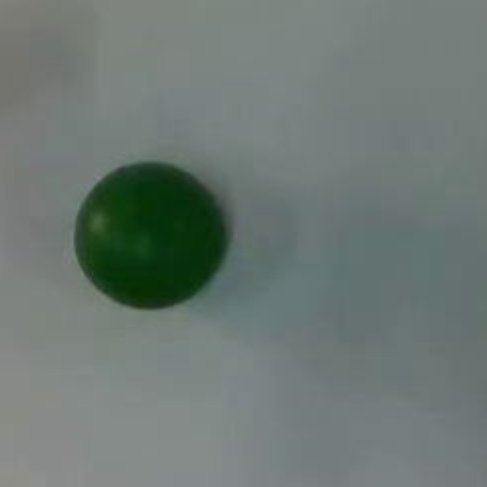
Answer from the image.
Tell me the distance between the camera and the green ball.
~35.0 cm

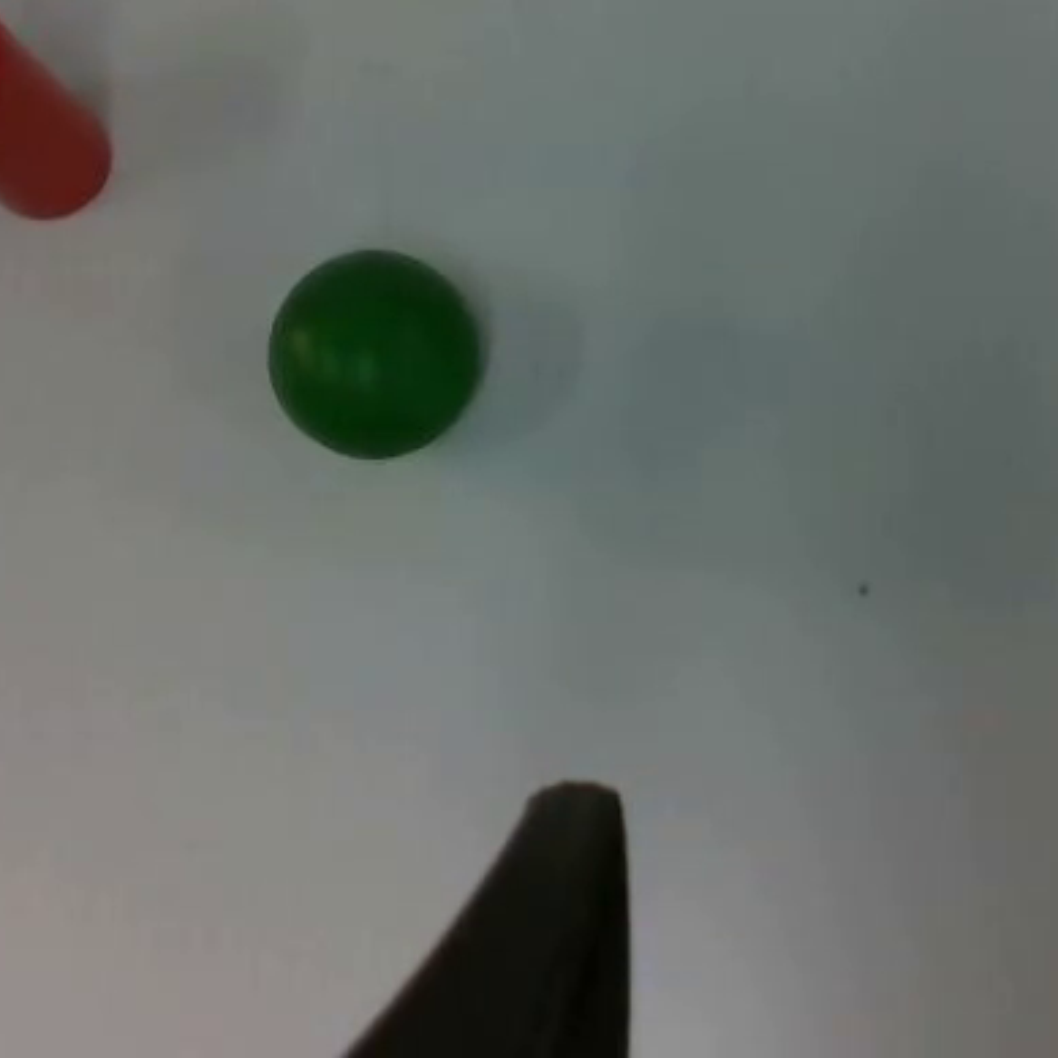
Tell me the distance between the camera and the ball.
~33.9 cm

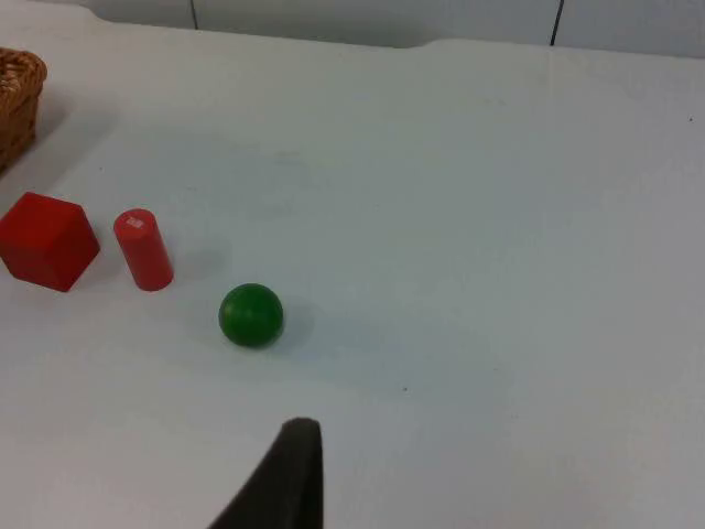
Tell me the distance between the camera and the green ball.
~44.7 cm

